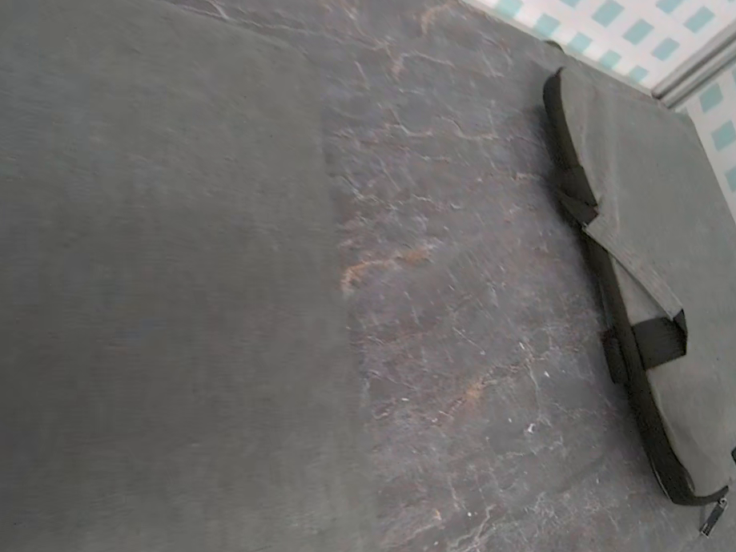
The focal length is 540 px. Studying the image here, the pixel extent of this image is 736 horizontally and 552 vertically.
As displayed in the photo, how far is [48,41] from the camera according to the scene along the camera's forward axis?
28.4cm

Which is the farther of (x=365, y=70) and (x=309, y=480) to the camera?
(x=365, y=70)

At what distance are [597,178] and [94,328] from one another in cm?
41.0

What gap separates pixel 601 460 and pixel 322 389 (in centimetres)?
24.9

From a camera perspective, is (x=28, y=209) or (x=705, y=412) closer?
(x=28, y=209)

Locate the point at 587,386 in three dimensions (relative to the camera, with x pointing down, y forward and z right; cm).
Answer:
(8.6, 41.8, 18.3)

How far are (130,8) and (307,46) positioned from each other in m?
0.13

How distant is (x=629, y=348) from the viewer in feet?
1.38

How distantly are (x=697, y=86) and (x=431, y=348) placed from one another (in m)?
0.62

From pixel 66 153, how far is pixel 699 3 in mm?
701

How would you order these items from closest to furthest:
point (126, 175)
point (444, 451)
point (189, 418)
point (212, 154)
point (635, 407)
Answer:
1. point (189, 418)
2. point (126, 175)
3. point (212, 154)
4. point (444, 451)
5. point (635, 407)

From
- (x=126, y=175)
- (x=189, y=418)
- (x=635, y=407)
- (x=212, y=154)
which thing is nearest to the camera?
(x=189, y=418)

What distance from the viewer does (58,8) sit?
0.966 ft

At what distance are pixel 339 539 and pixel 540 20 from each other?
1.964 ft

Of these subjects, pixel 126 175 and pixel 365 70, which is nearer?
pixel 126 175

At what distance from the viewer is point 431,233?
1.321 feet

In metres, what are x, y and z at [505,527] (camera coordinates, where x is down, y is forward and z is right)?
(0.154, 0.332, 0.091)

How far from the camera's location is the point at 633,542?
14.75 inches

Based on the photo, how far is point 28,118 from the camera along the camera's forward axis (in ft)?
0.87

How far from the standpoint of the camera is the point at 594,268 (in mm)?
459

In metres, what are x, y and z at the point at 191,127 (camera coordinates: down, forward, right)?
(-0.071, 0.303, -0.088)

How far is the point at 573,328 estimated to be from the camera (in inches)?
17.17

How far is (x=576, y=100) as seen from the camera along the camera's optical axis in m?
0.51
